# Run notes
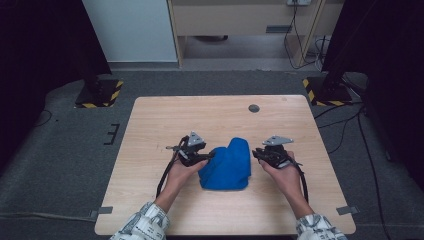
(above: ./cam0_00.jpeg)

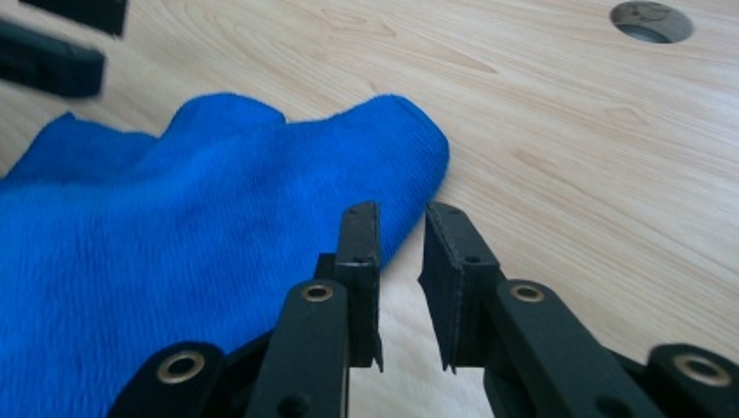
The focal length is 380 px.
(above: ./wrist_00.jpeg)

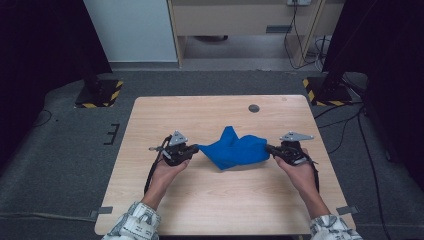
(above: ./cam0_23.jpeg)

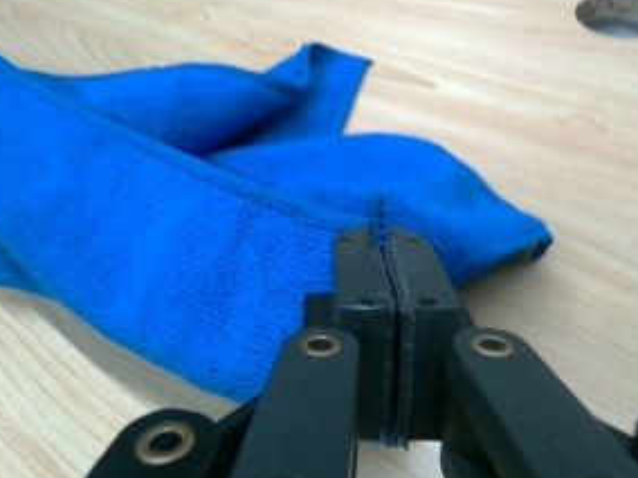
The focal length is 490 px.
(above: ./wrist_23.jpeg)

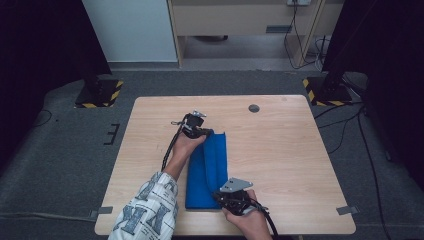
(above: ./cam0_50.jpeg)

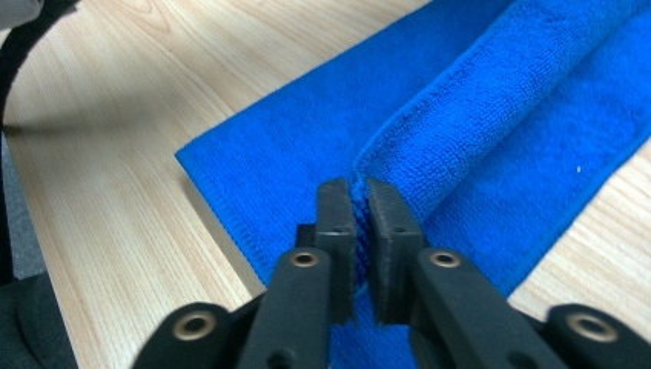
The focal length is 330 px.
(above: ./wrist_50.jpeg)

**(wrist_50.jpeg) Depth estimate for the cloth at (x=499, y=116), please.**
The cloth at (x=499, y=116) lies at roughly 131 millimeters from the camera.

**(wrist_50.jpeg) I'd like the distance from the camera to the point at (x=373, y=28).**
The point at (x=373, y=28) has a depth from the camera of 229 millimeters.

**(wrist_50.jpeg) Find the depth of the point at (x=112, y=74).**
The camera is separated from the point at (x=112, y=74) by 237 millimeters.

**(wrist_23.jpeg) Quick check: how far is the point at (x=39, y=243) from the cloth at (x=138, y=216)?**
The estimated distance from the cloth at (x=138, y=216) to the point at (x=39, y=243) is 41 millimeters.

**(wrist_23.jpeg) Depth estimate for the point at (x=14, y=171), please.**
The depth of the point at (x=14, y=171) is 184 millimeters.

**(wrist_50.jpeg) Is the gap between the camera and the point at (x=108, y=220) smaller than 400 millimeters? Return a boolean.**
true

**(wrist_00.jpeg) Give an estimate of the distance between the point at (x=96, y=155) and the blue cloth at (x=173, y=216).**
In the real scene, the point at (x=96, y=155) and the blue cloth at (x=173, y=216) are separated by 73 millimeters, point to point.

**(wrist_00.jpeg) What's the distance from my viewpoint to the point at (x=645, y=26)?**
The point at (x=645, y=26) sits 250 millimeters from the camera.

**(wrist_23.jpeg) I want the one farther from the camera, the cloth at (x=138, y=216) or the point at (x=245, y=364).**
From the camera's viewpoint, the farther of the cloth at (x=138, y=216) and the point at (x=245, y=364) is the cloth at (x=138, y=216).

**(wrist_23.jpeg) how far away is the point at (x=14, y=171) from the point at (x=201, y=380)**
As the crow flies, the point at (x=201, y=380) to the point at (x=14, y=171) is 113 millimeters.

